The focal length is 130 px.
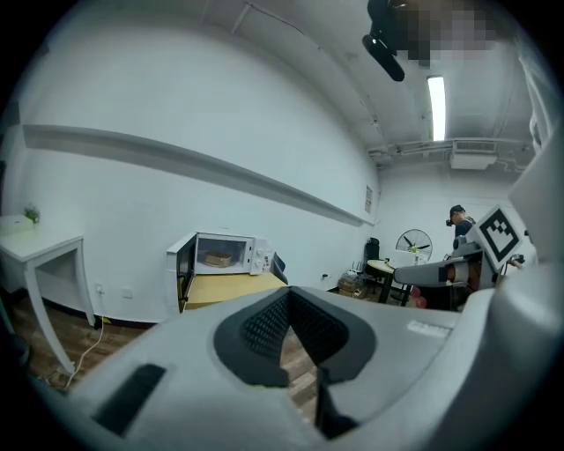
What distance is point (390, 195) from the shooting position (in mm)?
2776

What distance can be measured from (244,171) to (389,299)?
317.7 centimetres

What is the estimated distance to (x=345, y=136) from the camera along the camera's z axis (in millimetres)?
1896

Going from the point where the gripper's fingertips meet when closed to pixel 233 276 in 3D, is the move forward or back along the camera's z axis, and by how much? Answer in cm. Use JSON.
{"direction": "forward", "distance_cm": 67.0}

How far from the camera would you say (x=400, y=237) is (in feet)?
7.032

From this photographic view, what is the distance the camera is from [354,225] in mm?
2532

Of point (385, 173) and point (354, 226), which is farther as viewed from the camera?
point (385, 173)

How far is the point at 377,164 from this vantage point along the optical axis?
9.427 ft

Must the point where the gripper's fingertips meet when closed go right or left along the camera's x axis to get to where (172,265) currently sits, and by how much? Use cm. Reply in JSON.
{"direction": "left", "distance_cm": 32.9}

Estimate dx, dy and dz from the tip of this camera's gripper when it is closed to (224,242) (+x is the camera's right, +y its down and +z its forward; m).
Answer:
(-0.408, 0.069, 0.732)

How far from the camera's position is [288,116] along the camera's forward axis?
1.214 metres

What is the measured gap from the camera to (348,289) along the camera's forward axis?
2.173m

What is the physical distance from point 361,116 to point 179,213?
2845 millimetres

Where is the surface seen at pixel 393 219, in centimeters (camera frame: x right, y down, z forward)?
(264.0, -11.2, 268.3)

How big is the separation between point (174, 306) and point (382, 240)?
3.770m

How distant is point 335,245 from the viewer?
215.2cm

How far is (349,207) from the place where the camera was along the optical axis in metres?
2.076

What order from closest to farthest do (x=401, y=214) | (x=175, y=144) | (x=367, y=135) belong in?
(x=175, y=144) < (x=367, y=135) < (x=401, y=214)

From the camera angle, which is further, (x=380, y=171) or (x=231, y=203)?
(x=380, y=171)

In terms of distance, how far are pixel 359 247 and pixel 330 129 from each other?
8.033 feet

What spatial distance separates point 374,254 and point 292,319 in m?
3.585

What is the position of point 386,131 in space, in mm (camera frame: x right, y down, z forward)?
(1866, -1697, 1771)

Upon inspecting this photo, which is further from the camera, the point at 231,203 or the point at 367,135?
the point at 367,135

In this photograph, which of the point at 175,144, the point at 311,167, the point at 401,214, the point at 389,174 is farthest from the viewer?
the point at 389,174

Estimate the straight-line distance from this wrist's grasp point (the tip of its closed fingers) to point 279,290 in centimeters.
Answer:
1.4

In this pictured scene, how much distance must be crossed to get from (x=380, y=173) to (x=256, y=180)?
3510 millimetres

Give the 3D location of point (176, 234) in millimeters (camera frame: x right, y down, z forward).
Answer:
(-840, 81, 876)
